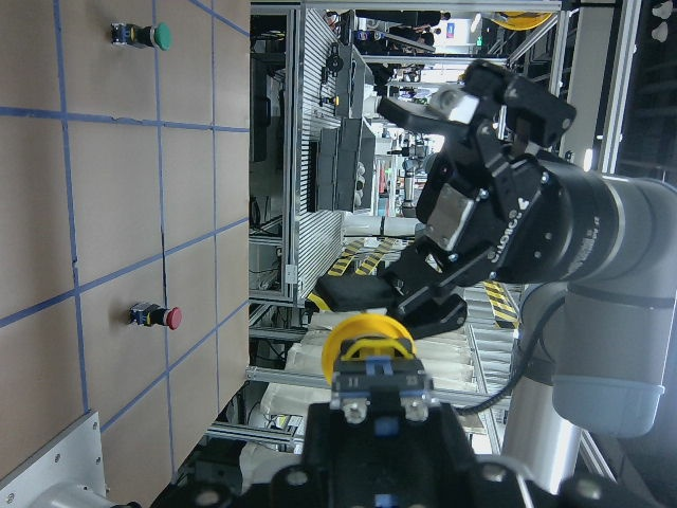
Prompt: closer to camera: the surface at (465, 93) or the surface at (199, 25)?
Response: the surface at (465, 93)

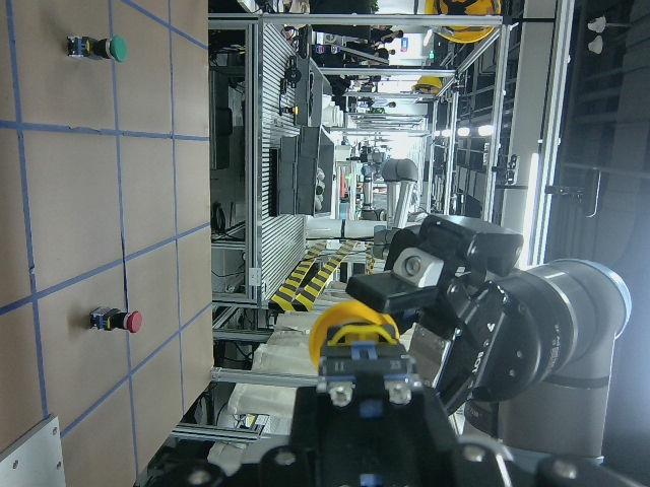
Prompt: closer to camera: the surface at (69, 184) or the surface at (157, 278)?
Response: the surface at (69, 184)

